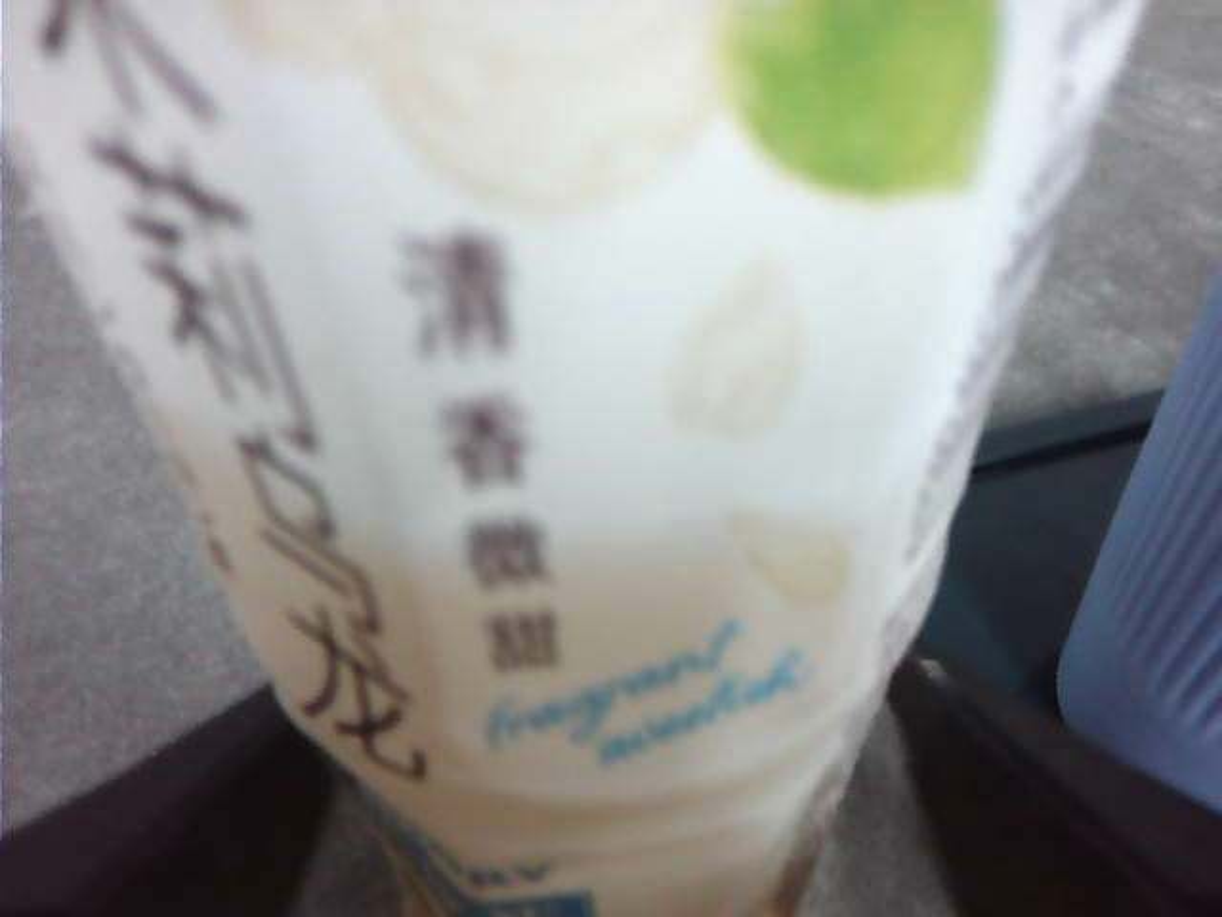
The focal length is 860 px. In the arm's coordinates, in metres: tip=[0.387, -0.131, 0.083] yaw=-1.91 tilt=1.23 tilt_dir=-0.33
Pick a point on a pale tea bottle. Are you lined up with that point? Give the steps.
Pale tea bottle: at (571, 440)
Where the gripper would land if it went straight down: (638, 850)
Gap right in the image ≈ -0.002 m
Gap up in the image ≈ -0.041 m, ignoring height (the point only appears above the landing spot because of the viewpoint)
Image right, in the arm's axes = (cos(yaw), sin(yaw)) = (cos(-1.91), sin(-1.91)) = (-0.333, -0.943)
Image up, in the arm's axes = (-sin(yaw), cos(yaw)) = (0.943, -0.333)
Move = gap right * image right + gap up * image up = -0.002 * (-0.333, -0.943) + (-0.041) * (0.943, -0.333) = (-0.038, 0.016) m
Target = tip + move = (0.387, -0.131) + (-0.038, 0.016) = (0.349, -0.115) m
Distance to move = sqrt((-0.038)^2 + 0.016^2) = 0.041 m
Lined up (within 0.02 m)? 0.041 >= 0.02, so no
